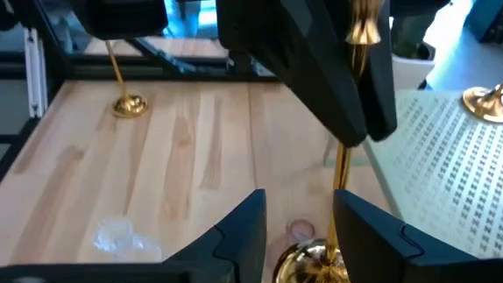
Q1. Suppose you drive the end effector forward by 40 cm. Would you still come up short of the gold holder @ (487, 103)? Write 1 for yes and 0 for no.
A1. 0

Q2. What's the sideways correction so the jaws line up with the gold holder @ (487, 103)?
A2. 10.8 in to the right

